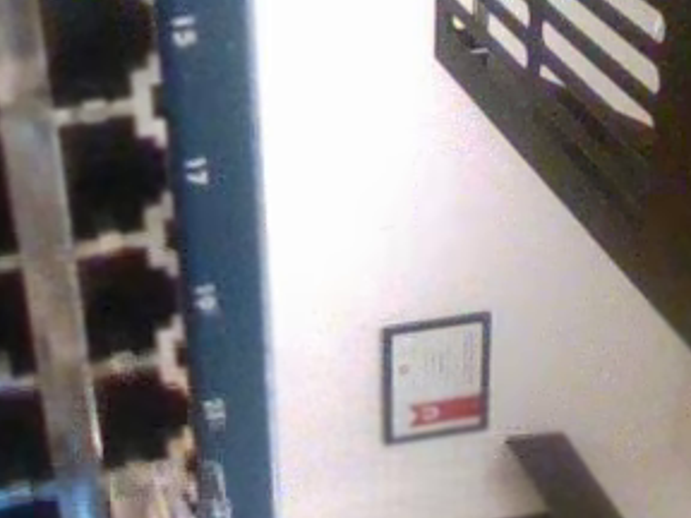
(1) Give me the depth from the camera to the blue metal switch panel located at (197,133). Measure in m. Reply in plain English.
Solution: In camera coordinates, the blue metal switch panel located at (197,133) has a depth of 0.138 meters.
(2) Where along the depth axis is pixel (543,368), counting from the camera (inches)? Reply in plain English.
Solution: From the viewpoint of this photo, pixel (543,368) is 173.7 inches away.
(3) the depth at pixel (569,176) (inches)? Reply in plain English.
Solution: The z-distance from the camera to pixel (569,176) is 18.8 inches.
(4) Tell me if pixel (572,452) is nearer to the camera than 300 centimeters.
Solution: No.
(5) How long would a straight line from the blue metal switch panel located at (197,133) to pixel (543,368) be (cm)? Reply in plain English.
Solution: The actual distance between the blue metal switch panel located at (197,133) and pixel (543,368) is close to 432.9 centimeters.
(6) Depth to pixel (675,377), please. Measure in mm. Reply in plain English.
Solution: Pixel (675,377) is at a depth of 4592 millimeters.
